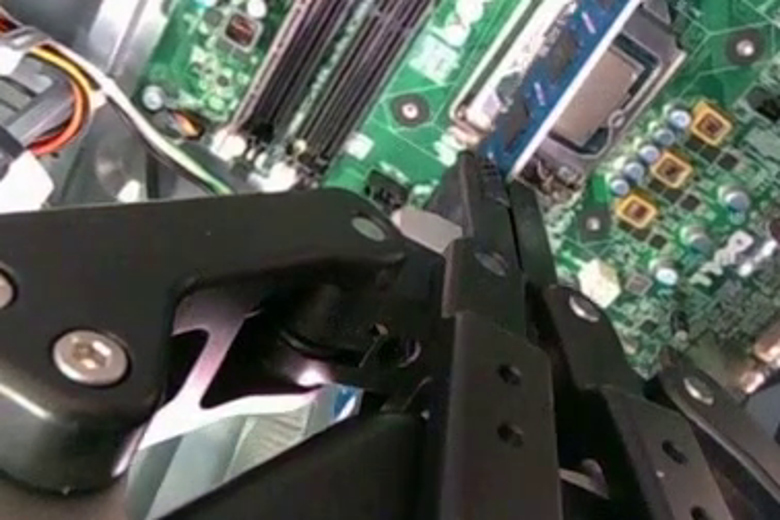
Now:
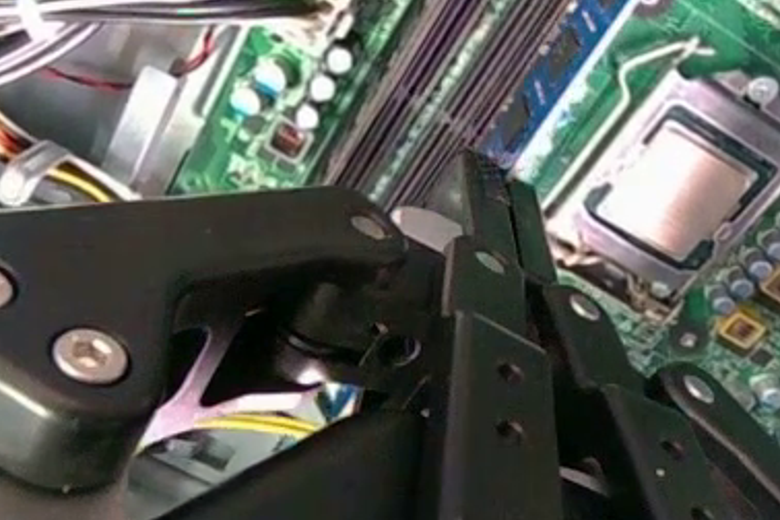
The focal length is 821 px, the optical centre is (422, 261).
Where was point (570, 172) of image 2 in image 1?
[483, 62]
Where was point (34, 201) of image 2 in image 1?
[20, 72]
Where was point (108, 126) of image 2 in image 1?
[87, 22]
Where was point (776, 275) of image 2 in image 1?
[663, 159]
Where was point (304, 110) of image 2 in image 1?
[254, 1]
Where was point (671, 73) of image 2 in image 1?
out of view
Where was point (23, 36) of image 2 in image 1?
out of view
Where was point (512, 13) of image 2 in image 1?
out of view
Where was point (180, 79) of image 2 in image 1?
out of view
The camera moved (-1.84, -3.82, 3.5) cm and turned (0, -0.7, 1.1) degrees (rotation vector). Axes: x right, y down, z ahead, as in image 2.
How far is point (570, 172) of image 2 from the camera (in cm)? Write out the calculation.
Same point in image 1: (483, 62)
Lens distortion: small
Without the rotation = (483, 62) rotated by (0, 0.7, -1.1) degrees = (489, 61)
Shift in y = 61 - 172 = -111 px
Pixels from centre = 61 - 261 = -200 px
Depth = (focal length · move down - pixels from centre · move ahead) / shift = (821 · (-3.82) - (-200) · 3.5) / (-111) = (-3136.22 - (-700)) / (-111) = -2436.22 / (-111) = 21.9 cm
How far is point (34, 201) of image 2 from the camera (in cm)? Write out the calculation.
Same point in image 1: (20, 72)
Lens distortion: small
Without the rotation = (20, 72) rotated by (0, 0.7, -1.1) degrees = (29, 81)
Shift in y = 81 - 201 = -120 px
Pixels from centre = 81 - 261 = -180 px
Depth = (focal length · move down - pixels from centre · move ahead) / shift = (821 · (-3.82) - (-180) · 3.5) / (-120) = (-3136.22 - (-630)) / (-120) = -2506.22 / (-120) = 20.9 cm
